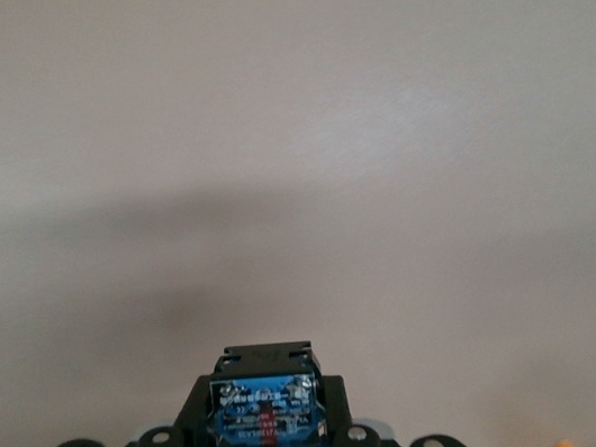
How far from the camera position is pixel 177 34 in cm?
32.6

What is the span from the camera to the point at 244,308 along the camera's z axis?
1.159 ft

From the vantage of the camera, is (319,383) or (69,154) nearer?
(319,383)

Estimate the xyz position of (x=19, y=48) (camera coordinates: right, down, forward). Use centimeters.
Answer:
(-20.6, -12.9, 32.4)

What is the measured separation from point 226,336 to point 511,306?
0.782 feet

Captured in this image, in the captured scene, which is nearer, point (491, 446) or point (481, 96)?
point (481, 96)

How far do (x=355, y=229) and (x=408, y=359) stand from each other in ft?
0.397

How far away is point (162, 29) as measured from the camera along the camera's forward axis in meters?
0.325

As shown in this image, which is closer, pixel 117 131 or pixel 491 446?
pixel 117 131

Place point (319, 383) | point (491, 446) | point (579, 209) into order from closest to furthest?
1. point (319, 383)
2. point (579, 209)
3. point (491, 446)

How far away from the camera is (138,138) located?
33.5cm

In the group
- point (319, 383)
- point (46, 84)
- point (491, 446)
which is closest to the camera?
point (319, 383)

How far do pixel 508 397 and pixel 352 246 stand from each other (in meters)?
0.193

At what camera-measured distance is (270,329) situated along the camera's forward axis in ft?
1.168

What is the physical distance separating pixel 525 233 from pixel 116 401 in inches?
14.48

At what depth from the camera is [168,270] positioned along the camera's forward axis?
348 millimetres

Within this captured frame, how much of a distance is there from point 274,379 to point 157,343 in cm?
24.5

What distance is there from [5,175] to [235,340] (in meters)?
0.221

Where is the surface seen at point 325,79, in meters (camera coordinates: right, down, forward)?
(0.021, -0.109, 0.333)

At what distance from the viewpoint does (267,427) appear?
141 millimetres

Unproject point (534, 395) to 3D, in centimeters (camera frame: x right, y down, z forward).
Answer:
(20.6, 15.1, 37.0)

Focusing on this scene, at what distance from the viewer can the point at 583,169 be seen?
13.67 inches

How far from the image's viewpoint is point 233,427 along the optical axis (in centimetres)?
14.1
